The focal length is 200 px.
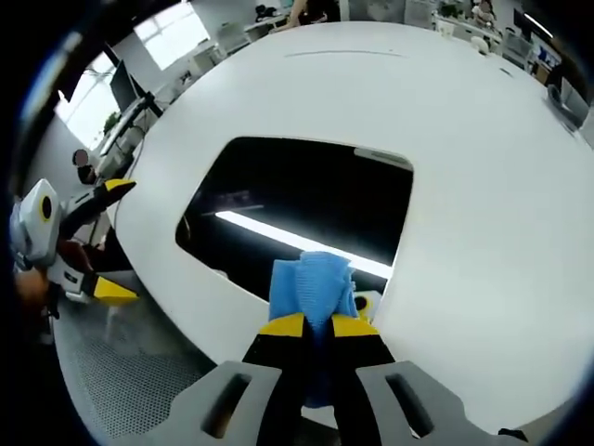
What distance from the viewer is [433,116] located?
0.181 metres

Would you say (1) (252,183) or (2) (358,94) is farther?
(2) (358,94)

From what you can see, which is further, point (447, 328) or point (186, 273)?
point (186, 273)

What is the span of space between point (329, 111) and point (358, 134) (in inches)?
2.45

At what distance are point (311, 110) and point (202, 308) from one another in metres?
0.271

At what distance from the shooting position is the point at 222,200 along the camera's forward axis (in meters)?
0.199

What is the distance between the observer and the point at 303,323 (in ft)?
0.306

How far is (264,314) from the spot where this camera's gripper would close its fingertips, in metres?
0.053

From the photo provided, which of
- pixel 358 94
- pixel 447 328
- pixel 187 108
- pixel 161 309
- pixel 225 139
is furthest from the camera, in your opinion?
pixel 187 108

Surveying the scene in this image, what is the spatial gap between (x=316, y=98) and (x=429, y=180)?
19.7cm

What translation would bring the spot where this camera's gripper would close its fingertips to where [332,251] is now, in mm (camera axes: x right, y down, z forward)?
(8, -38, 20)

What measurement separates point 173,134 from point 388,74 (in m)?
0.471

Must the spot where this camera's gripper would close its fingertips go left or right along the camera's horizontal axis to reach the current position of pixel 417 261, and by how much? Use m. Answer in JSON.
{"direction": "right", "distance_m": 0.074}

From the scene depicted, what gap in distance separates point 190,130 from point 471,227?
1.551 feet

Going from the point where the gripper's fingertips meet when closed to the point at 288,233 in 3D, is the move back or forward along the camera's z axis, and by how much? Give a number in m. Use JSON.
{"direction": "forward", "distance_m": 0.036}

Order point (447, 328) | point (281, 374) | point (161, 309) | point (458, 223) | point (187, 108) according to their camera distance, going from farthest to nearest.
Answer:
point (187, 108)
point (161, 309)
point (458, 223)
point (447, 328)
point (281, 374)

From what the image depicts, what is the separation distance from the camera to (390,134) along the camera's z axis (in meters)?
0.184

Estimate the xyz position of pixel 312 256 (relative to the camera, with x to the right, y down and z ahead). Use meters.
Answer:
(0.003, 0.018, 0.121)

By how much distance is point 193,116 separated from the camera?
34.5 centimetres

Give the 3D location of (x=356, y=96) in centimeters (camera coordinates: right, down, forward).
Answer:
(6.9, -18.5, 22.4)

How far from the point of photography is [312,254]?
0.123 metres

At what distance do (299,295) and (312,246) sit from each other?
0.050 metres

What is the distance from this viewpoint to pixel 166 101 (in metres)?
2.961

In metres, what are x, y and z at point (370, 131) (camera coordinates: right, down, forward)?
(0.071, -0.108, 0.192)

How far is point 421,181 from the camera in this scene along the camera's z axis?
0.510ft

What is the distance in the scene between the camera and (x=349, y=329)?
0.294ft

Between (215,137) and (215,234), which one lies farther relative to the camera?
(215,137)
